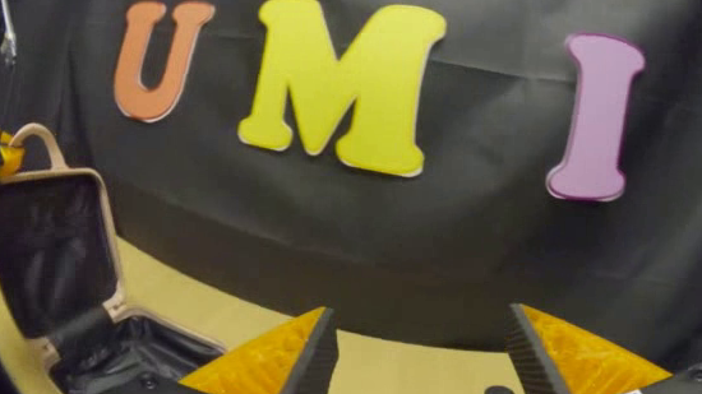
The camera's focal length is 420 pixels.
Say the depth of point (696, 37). 56.9 centimeters
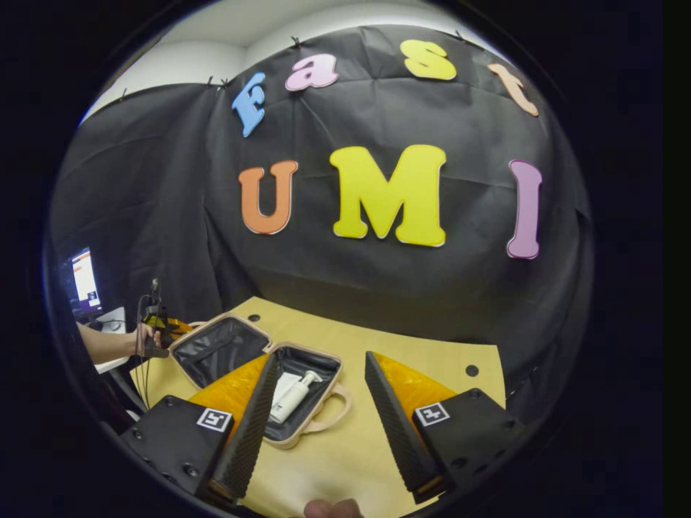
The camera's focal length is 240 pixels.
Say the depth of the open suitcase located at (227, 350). 59.6 centimeters
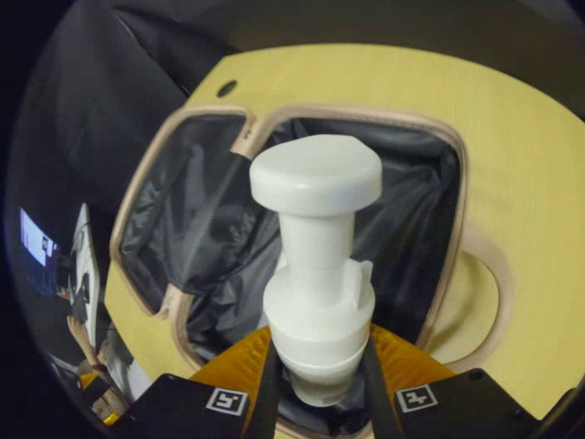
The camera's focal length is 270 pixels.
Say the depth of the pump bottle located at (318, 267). 7.9 centimeters
